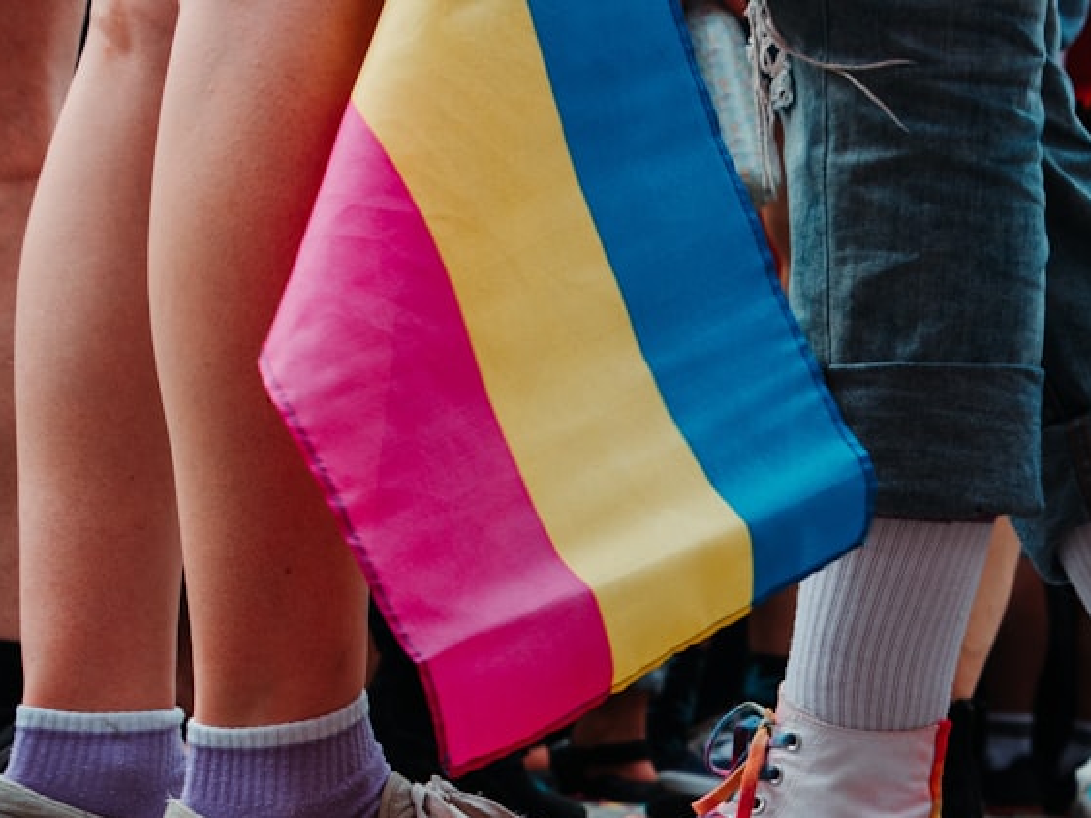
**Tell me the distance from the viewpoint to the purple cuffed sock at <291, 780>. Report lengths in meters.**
1.77

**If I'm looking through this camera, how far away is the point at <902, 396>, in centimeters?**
190

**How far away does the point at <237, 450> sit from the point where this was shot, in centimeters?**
173

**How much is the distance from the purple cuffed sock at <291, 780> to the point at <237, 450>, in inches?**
6

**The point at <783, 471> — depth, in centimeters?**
173

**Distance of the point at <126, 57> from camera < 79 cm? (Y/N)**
N

